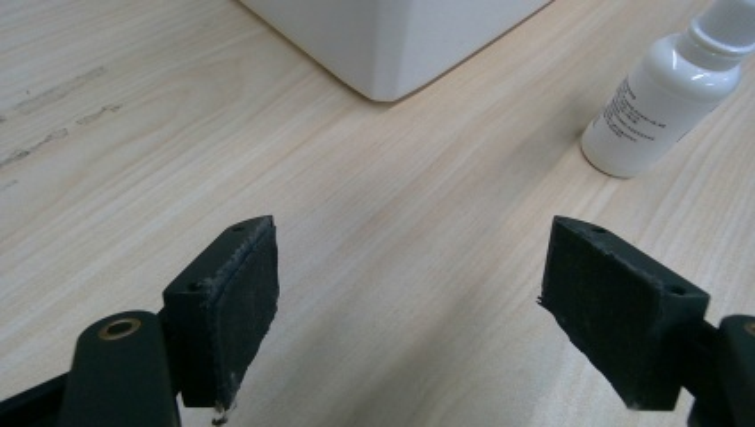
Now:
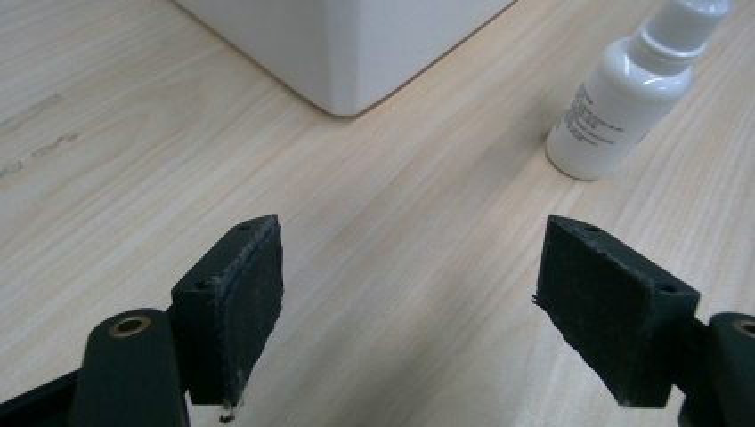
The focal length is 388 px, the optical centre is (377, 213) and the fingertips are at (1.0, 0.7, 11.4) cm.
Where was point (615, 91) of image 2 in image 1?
[661, 86]
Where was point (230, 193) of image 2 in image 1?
[269, 168]
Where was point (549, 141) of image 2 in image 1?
[584, 137]
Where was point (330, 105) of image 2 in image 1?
[370, 91]
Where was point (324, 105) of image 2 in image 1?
[364, 90]
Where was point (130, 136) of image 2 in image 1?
[172, 110]
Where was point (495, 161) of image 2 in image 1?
[531, 154]
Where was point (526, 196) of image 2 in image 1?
[560, 190]
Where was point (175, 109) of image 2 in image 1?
[217, 86]
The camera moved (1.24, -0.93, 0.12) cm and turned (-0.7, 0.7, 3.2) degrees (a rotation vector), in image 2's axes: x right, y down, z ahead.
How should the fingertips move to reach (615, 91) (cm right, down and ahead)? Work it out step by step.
In image 1: (661, 86)
Lens distortion: small
Without the rotation = (661, 86) rotated by (0.7, -0.7, -3.2) degrees = (647, 66)
Parallax in x = 647 − 615 = 32 px
Pixels from centre = 647 − 377 = 270 px
Depth = (focal length × move right − pixels from centre × move ahead) / parallax = (388 × 1.24 − 270 × 0.12) / 32 = (481.12 − 32.4) / 32 = 448.72 / 32 = 14.0 cm
Right of the camera = (x − centre x) × depth / focal length = (615 − 377) × 14.0 / 388 = 8.6 cm
Down from the camera = (y − centre y) × depth / focal length = (91 − 213) × 14.0 / 388 = -4.4 cm
Offset = (right, down, depth) − fingertips = (8.6, -4.4, 14.0) − (1.0, 0.7, 11.4) = (7.6, -5.1, 2.6) cm
Between the fingers? no
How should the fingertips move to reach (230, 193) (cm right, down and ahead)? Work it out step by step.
In image 1: (269, 168)
Lens distortion: small
Without the rotation = (269, 168) rotated by (0.7, -0.7, -3.2) degrees = (261, 169)
Parallax in x = 261 − 230 = 31 px
Pixels from centre = 261 − 377 = -116 px
Depth = (focal length × move right − pixels from centre × move ahead) / parallax = (388 × 1.24 − (-116) × 0.12) / 31 = (481.12 − (-13.92)) / 31 = 495.04 / 31 = 16.0 cm
Right of the camera = (x − centre x) × depth / focal length = (230 − 377) × 16.0 / 388 = -6.1 cm
Down from the camera = (y − centre y) × depth / focal length = (193 − 213) × 16.0 / 388 = -0.8 cm
Offset = (right, down, depth) − fingertips = (-6.1, -0.8, 16.0) − (1.0, 0.7, 11.4) = (-7.1, -1.5, 4.6) cm
Between the fingers? no
